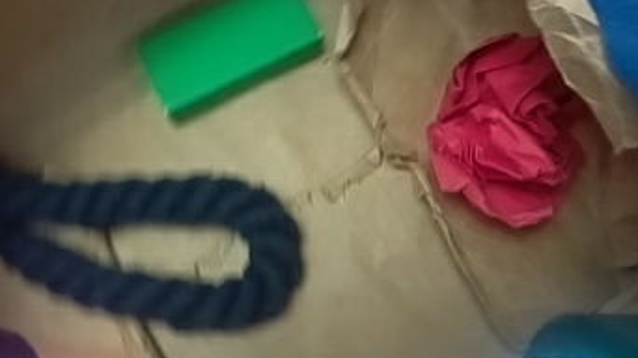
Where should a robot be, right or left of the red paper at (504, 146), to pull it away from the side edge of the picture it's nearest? Left.
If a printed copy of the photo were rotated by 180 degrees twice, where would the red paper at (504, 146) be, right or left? Right.
